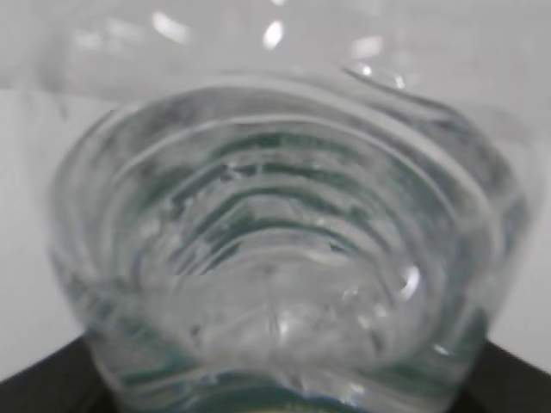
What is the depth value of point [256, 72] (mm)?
284
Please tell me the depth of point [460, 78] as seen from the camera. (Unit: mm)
269
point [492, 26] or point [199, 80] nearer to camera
point [492, 26]
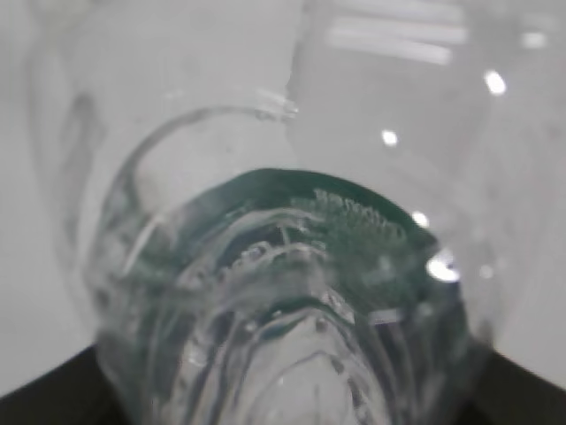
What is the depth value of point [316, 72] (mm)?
337
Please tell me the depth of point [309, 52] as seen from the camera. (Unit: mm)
340
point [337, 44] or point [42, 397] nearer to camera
point [42, 397]
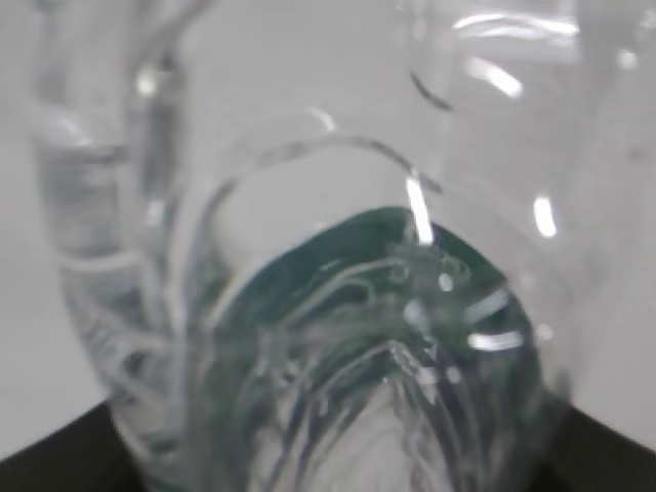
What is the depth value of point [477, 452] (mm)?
86
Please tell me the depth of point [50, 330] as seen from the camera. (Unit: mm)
339
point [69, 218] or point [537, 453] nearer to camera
point [537, 453]
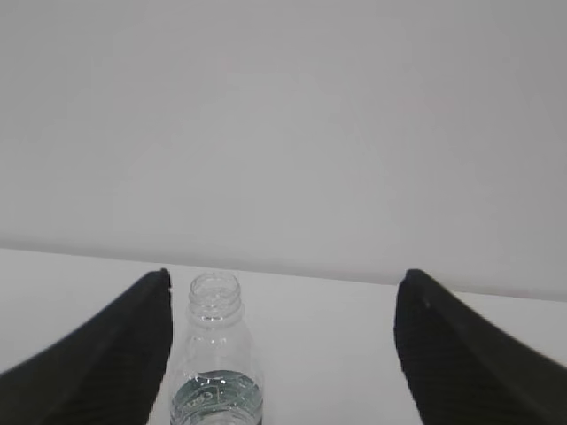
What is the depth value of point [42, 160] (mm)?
546
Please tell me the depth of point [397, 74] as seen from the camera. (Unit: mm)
450
